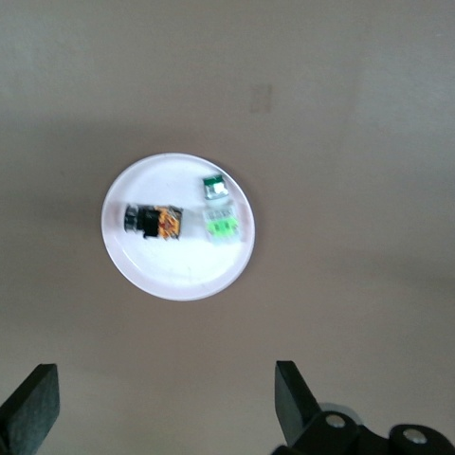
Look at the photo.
Determine whether the small pink plate located at (171, 284) is within 200 millimeters of the end-effector fingertips. Return a boolean.
=> False
left or right for the orange switch located at (154, 221)
=> Left.
Along the gripper's forward direction, how far do the fingertips have left to the orange switch located at (154, 221)? A rough figure will do.
=> 272 millimeters.
On the wrist camera, does the arm need to shift up or down to be pointed dead at the orange switch located at (154, 221)?
=> Up.
